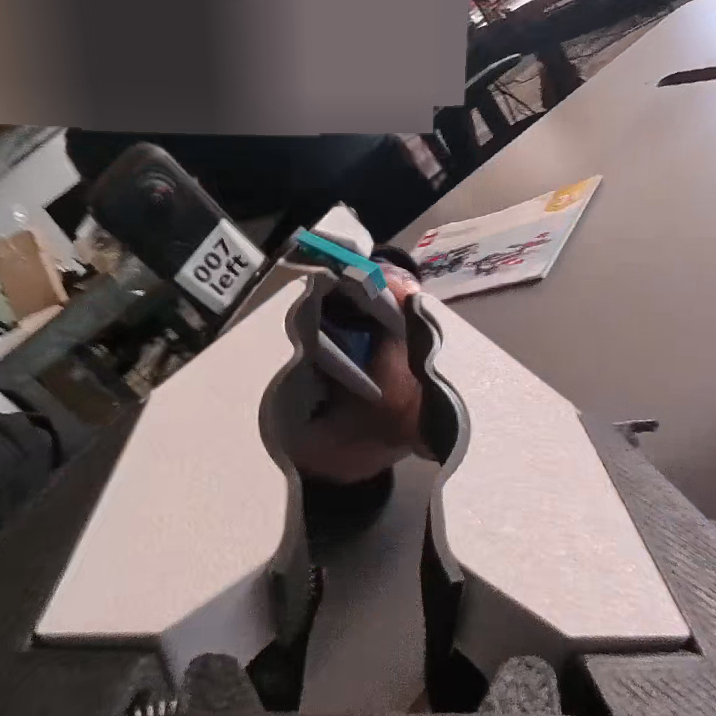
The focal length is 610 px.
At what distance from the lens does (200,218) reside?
11.58 inches

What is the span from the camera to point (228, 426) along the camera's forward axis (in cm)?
9.2

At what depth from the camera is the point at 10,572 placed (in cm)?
7.0

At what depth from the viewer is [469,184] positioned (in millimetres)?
674

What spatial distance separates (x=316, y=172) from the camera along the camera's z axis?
1.097 m

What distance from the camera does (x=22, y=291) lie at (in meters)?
2.539

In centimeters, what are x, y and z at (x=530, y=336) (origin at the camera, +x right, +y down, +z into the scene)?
(10.6, -1.5, 37.0)

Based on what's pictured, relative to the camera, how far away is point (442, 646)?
239mm

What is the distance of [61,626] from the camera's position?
0.065 meters

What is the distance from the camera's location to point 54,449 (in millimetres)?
430
